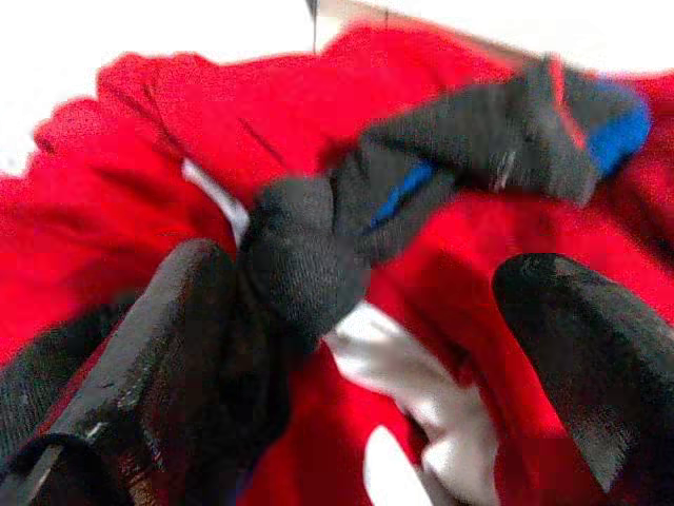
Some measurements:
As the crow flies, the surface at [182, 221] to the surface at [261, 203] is 38 mm.
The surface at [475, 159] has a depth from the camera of 112 mm.
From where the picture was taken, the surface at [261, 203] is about 113 mm away.
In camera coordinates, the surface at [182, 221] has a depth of 136 mm.
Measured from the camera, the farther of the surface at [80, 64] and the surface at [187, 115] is the surface at [80, 64].
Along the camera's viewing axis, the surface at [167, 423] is 63 mm out.
